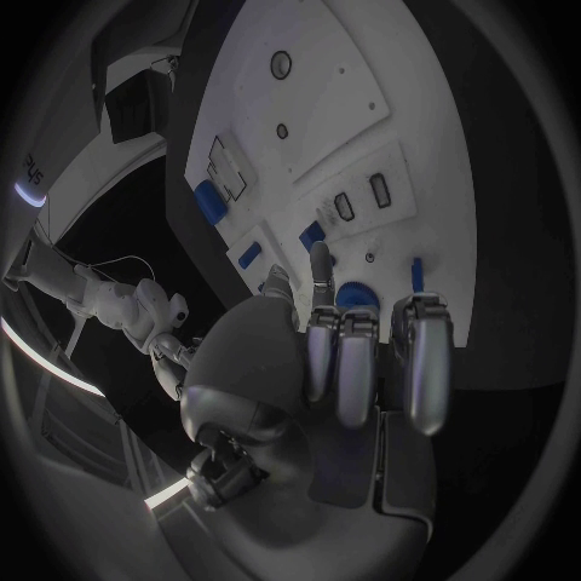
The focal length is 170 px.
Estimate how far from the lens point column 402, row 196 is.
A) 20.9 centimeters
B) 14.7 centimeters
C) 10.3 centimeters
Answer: C)
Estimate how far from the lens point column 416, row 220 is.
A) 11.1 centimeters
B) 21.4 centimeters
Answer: A)
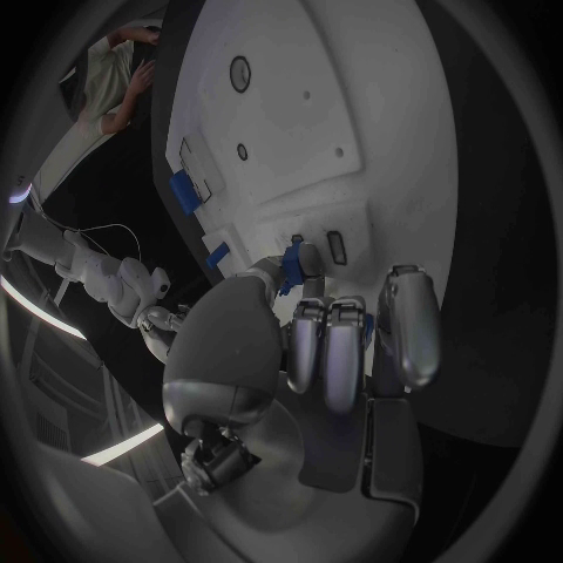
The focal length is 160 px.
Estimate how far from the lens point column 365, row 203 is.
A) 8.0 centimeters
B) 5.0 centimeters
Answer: A)
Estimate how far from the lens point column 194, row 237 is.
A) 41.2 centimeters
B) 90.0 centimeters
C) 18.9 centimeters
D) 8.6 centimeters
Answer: A)
